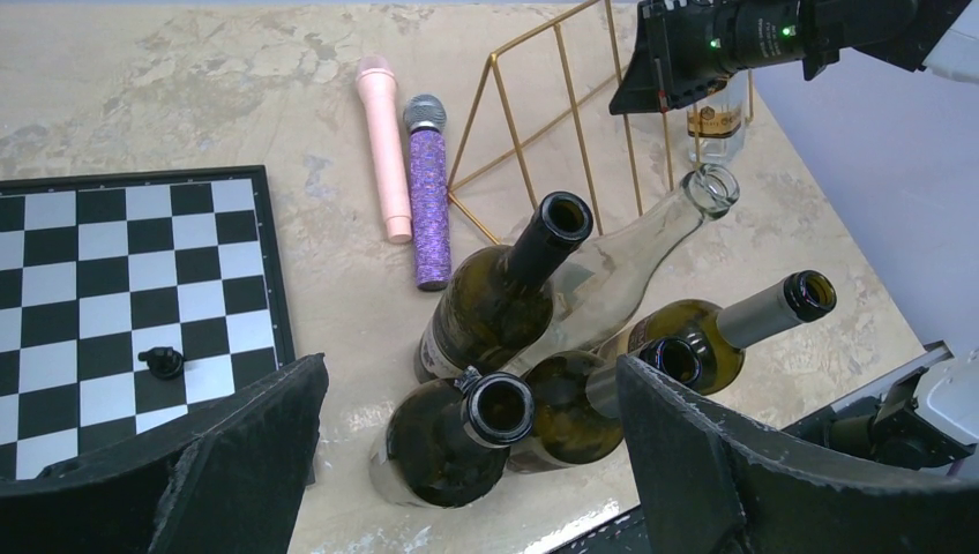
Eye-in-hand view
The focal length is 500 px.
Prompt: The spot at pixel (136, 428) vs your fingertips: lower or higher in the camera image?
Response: lower

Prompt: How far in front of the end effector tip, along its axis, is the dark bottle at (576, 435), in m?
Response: 0.052

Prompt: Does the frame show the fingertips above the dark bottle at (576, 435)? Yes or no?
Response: yes

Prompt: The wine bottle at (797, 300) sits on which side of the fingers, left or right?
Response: right

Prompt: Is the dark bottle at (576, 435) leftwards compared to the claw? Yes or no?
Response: no

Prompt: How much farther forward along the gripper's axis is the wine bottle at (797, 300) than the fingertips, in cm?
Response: 9.7

